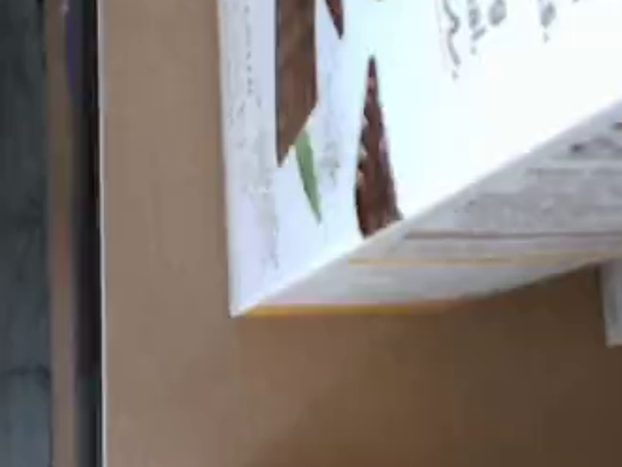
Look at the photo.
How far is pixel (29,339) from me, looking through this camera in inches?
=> 38 in
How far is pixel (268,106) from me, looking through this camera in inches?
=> 8 in
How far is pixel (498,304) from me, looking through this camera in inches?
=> 11 in
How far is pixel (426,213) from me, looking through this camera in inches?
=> 5 in
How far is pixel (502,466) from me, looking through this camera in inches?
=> 11 in
